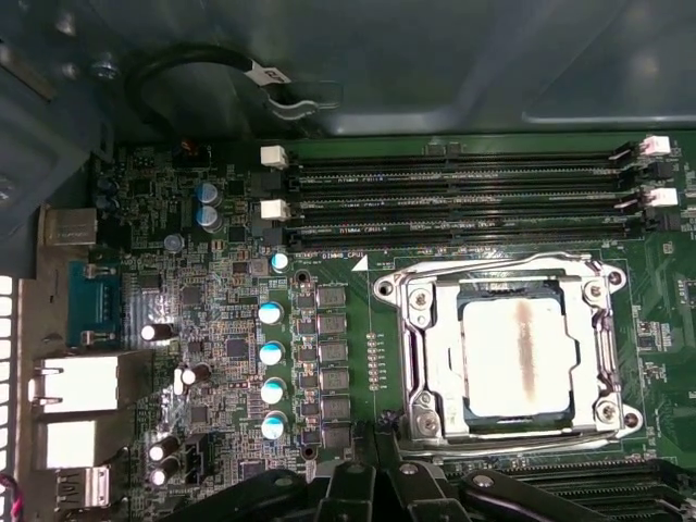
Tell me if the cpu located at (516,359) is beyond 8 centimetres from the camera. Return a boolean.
true
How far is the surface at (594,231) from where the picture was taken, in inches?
approximately 6.9 inches
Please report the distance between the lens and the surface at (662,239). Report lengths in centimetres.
approximately 17.9 centimetres
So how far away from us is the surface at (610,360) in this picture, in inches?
approximately 6.5 inches
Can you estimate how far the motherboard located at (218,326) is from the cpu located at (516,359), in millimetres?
approximately 115 millimetres
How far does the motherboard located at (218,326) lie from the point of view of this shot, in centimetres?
approximately 16.7 centimetres
